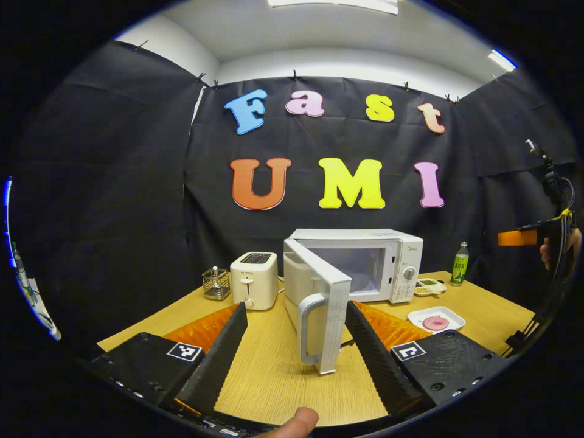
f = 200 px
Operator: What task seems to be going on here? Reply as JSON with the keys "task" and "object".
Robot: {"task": "opening or closing the door", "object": "microwave"}
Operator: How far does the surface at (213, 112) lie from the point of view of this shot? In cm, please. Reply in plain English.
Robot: Maybe 96.2 cm.
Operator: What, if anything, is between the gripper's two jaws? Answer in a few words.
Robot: The microwave door's handle
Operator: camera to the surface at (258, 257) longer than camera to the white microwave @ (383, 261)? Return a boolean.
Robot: true
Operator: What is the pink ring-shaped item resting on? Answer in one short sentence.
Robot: The pink ring-shaped item is on a white tray.
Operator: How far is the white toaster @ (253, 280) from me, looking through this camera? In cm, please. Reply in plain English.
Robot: Around 50.2 cm.
